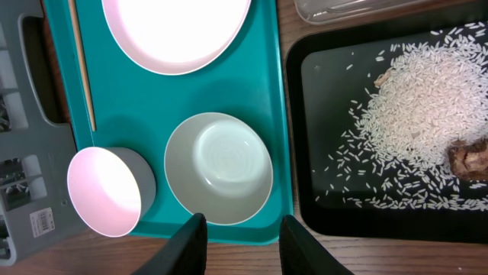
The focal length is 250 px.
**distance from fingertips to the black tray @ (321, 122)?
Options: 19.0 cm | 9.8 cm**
19.0 cm

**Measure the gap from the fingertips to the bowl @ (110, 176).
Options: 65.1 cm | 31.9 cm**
31.9 cm

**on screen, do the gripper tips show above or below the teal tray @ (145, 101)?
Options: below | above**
below

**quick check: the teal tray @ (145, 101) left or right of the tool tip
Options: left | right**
left

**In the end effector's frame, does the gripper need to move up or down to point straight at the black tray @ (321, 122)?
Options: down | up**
down

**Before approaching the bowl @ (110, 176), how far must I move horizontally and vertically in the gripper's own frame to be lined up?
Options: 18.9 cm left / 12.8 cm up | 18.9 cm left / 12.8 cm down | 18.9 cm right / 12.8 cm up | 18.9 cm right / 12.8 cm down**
18.9 cm left / 12.8 cm down

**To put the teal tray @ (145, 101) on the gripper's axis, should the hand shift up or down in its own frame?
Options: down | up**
down

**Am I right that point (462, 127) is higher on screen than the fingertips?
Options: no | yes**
yes

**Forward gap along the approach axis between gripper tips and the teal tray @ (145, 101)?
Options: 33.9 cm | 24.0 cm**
24.0 cm

